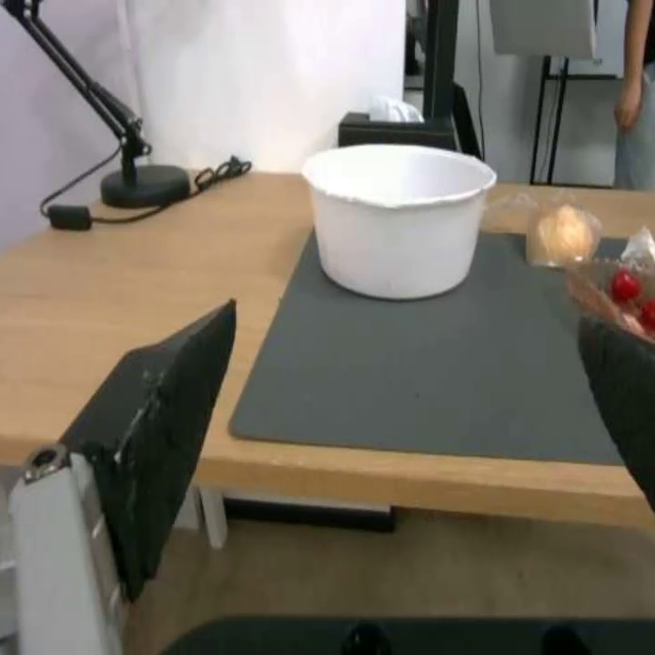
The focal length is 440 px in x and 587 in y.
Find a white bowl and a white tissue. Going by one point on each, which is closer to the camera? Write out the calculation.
White bowl: at (397, 207), depth ~ 43.7 cm
White tissue: at (645, 253), depth ~ 55.7 cm
Comparison: 43.7 < 55.7
Answer: white bowl
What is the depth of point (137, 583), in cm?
8.2
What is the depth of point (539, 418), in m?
0.353
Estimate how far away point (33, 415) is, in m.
0.358
